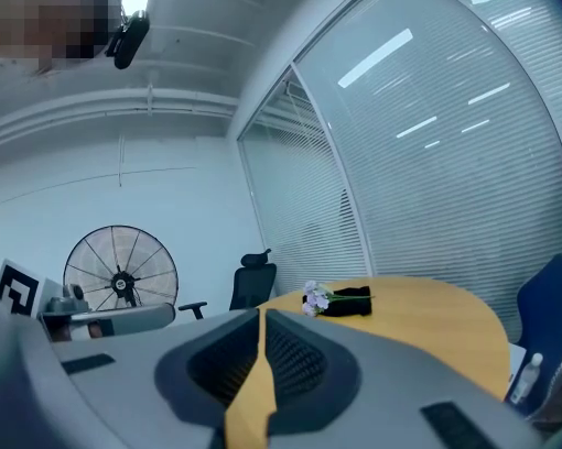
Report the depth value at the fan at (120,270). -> 77.7 cm
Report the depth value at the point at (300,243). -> 137.0 cm
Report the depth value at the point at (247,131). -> 174.4 cm
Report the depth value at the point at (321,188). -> 112.8 cm
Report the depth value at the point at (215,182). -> 183.0 cm
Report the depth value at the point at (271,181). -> 155.2 cm
